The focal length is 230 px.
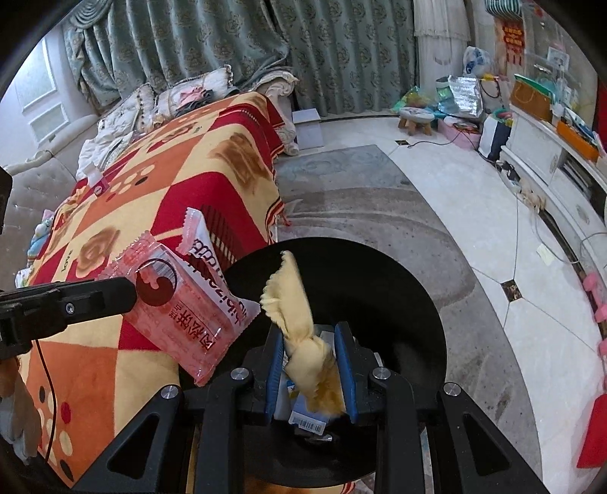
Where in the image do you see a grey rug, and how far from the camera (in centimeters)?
(360, 213), 90.1 centimeters

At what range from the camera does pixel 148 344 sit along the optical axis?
6.15 inches

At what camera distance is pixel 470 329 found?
556 millimetres

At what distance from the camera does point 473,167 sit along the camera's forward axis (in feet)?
3.39

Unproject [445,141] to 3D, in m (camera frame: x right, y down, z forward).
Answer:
(0.972, -0.892, 1.238)

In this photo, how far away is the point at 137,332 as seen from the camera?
0.538 feet

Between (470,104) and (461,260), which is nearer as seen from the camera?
(461,260)

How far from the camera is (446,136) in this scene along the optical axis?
1255 millimetres

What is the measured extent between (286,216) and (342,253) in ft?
2.59

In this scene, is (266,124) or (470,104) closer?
(266,124)

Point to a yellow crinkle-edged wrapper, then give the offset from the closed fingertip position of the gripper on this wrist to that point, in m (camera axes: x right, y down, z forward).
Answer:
[294, 304], offset (-0.007, -0.019, -0.009)

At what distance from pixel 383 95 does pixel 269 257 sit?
222.1 centimetres

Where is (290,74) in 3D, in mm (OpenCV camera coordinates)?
(-93, -1199, 1069)

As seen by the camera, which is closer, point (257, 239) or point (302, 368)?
point (302, 368)

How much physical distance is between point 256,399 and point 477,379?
685 mm

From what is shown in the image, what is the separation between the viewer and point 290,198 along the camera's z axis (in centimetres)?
103.0

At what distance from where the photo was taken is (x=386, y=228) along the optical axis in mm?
835

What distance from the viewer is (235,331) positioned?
146 millimetres

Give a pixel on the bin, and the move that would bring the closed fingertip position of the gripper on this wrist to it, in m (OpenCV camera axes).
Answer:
[398,289], offset (0.075, -0.021, 0.052)

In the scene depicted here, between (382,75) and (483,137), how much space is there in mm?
1037
